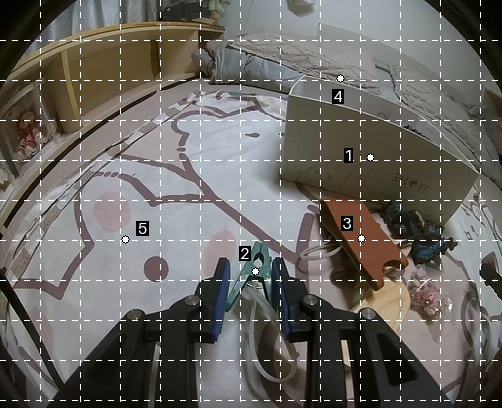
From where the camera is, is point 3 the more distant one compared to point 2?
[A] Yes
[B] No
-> A
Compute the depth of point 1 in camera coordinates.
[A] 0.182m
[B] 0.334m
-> A
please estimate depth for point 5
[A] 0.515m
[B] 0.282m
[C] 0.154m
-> C
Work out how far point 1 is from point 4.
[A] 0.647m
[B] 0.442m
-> A
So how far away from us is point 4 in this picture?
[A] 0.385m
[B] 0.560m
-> B
